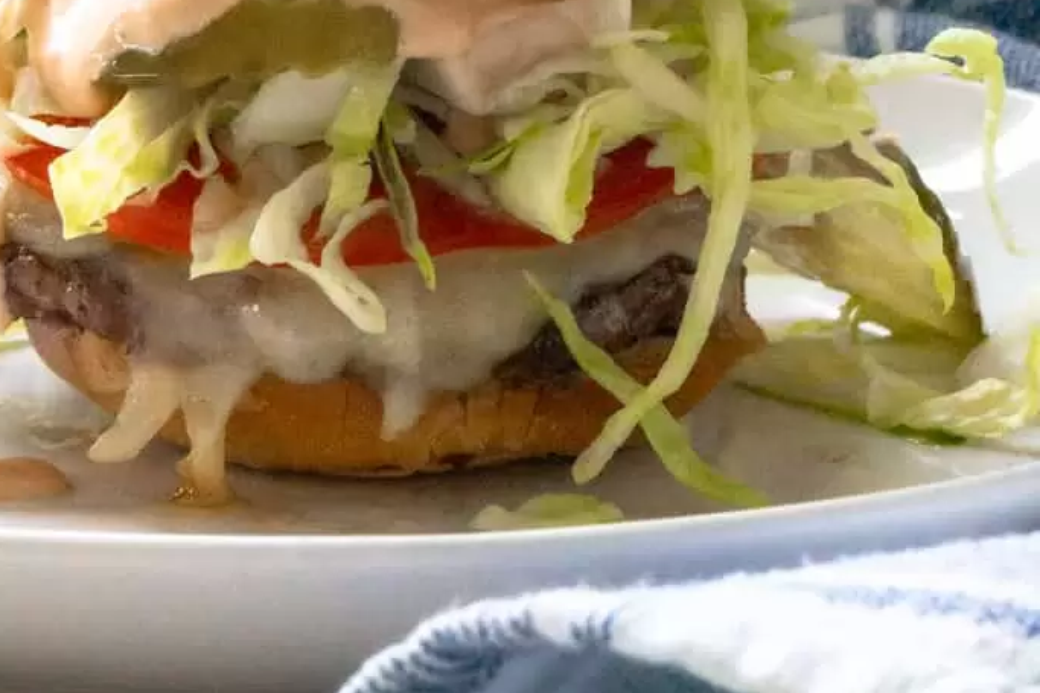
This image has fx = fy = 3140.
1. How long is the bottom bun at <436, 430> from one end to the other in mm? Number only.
97
